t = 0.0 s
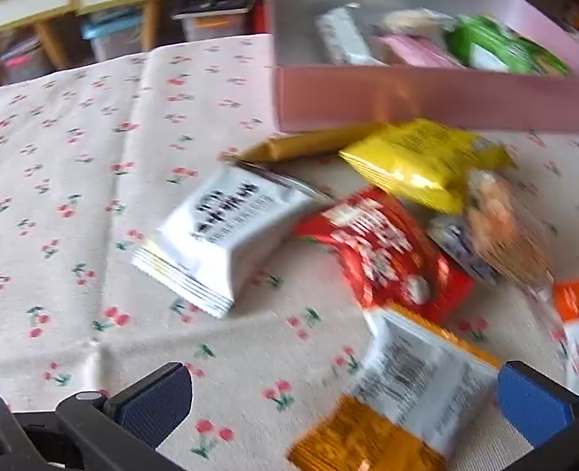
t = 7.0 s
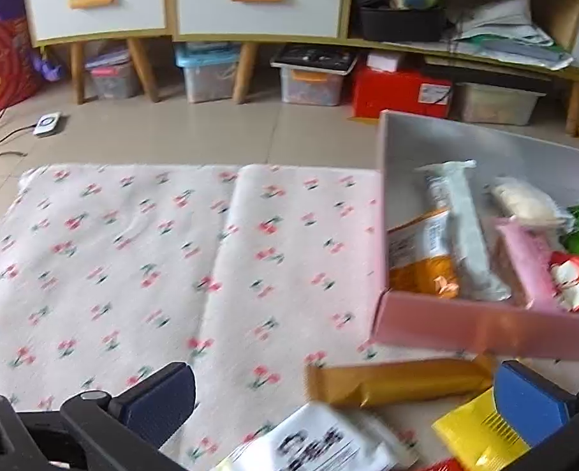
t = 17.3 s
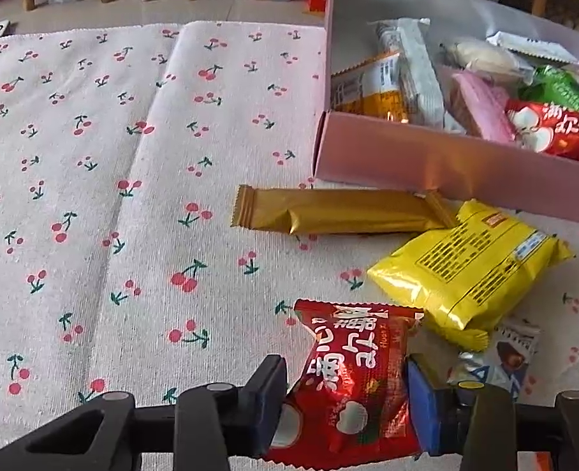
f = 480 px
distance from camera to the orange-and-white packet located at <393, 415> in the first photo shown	5.8 in
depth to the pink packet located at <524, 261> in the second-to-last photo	10.9 in
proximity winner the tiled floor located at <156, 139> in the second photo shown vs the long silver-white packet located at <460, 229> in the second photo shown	The long silver-white packet
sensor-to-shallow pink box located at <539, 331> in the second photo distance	9.3 in
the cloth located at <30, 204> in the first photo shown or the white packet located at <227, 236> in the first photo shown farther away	The cloth
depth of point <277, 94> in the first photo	10.5 in
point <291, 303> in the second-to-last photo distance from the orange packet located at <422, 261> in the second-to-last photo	3.3 in
